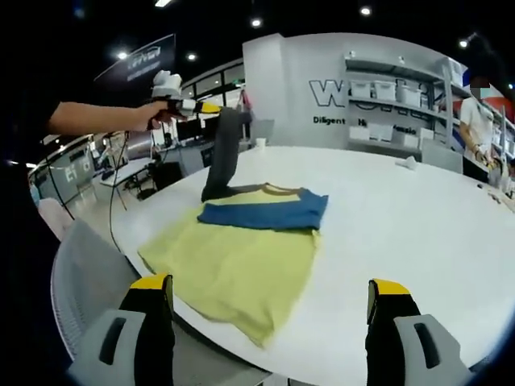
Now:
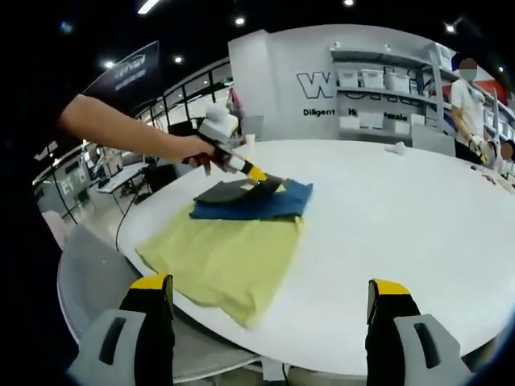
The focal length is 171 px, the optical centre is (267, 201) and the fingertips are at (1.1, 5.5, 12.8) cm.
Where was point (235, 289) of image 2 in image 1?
[250, 305]
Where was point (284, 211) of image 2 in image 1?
[299, 222]
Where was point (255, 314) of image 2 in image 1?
[272, 333]
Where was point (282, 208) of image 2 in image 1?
[297, 219]
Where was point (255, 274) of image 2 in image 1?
[272, 290]
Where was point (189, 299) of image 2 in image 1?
[198, 312]
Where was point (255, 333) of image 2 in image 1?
[272, 352]
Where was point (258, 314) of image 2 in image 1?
[275, 333]
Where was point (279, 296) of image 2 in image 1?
[296, 313]
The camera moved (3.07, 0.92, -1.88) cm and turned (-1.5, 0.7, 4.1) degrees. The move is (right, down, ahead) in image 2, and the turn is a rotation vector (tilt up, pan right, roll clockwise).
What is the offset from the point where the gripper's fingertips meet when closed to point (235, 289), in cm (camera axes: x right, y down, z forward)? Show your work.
Same point in image 1: (250, 305)
Lens distortion: too large to triangulate
Depth: about 22.5 cm
Right of the camera: about -4.8 cm
Down from the camera: about 13.0 cm
From the fingertips = (right, down, depth) - fingertips = (-4.8, 13.0, 22.5) - (1.1, 5.5, 12.8) = (-5.9, 7.5, 9.7) cm
Between the fingers? no
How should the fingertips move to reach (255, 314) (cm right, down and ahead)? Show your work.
Same point in image 1: (272, 333)
Lens distortion: too large to triangulate
Depth: about 18.7 cm
Right of the camera: about -1.7 cm
Down from the camera: about 14.8 cm
From the fingertips = (right, down, depth) - fingertips = (-1.7, 14.8, 18.7) - (1.1, 5.5, 12.8) = (-2.8, 9.3, 5.9) cm
Between the fingers? no
